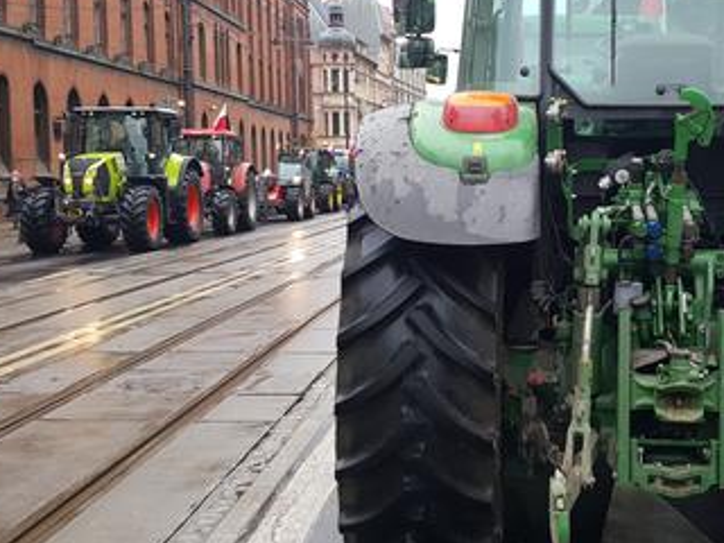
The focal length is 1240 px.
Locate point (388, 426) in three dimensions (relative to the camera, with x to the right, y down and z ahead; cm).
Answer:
(9, 50, 402)

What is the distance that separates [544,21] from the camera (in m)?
4.57

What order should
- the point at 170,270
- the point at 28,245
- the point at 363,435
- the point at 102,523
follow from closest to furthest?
the point at 363,435 < the point at 102,523 < the point at 170,270 < the point at 28,245

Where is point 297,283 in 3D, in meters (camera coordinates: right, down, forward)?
(-0.85, 0.16, 16.69)

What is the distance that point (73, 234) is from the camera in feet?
95.0

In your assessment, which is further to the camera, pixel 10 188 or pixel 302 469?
pixel 10 188

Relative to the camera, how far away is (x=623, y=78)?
4.53m

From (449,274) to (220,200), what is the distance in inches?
1014

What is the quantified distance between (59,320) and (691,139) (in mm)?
9781

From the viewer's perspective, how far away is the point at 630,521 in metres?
5.35

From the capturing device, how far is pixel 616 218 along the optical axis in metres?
4.26

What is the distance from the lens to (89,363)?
33.0 ft

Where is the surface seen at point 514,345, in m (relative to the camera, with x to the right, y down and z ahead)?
(0.56, 0.27, 4.48)

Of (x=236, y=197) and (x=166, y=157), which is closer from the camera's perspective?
(x=166, y=157)

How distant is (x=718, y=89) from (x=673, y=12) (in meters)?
0.33

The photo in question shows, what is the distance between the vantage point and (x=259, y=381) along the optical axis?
9.25 meters

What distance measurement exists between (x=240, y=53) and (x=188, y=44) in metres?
15.0

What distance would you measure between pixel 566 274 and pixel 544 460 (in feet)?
2.56

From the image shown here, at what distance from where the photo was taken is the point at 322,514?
18.6 feet

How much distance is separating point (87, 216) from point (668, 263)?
19868 millimetres

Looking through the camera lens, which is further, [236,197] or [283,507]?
[236,197]

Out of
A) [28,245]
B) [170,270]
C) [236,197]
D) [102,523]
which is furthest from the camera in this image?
[236,197]

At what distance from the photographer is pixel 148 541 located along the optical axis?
540 centimetres
